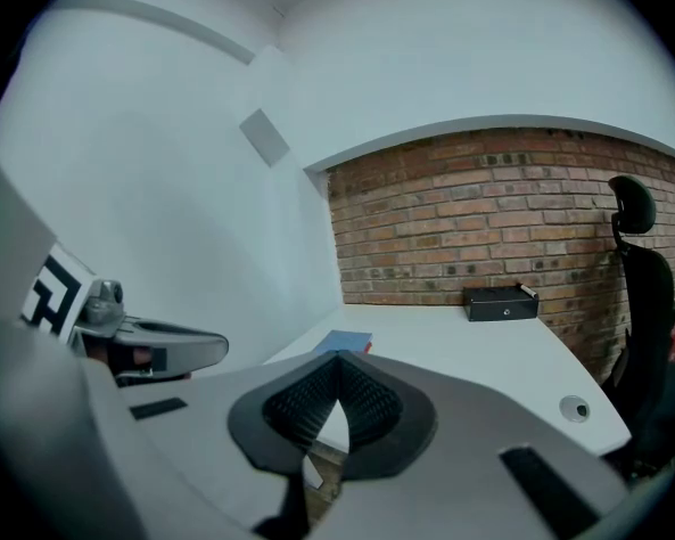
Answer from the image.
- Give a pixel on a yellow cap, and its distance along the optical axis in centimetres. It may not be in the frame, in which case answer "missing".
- missing
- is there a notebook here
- Yep.
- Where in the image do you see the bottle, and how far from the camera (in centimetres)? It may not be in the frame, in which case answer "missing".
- missing
